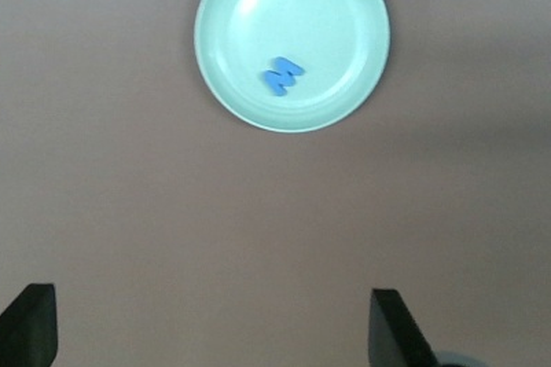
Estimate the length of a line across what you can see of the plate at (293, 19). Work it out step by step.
True size ≈ 20.2 cm
Opposite edges: (194, 35), (389, 35)
Size in the image = 389 - 194 = 195 px
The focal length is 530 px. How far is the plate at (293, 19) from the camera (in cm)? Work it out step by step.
Depth = focal length · true size / size in the image = 530 · 20.2 / 195 = 54.9 cm
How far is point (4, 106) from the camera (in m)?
0.619
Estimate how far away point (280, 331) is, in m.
0.656
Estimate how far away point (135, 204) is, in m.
0.634
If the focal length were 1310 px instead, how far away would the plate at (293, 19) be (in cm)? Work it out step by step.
Depth = focal length · true size / size in the image = 1310 · 20.2 / 195 = 135.7 cm
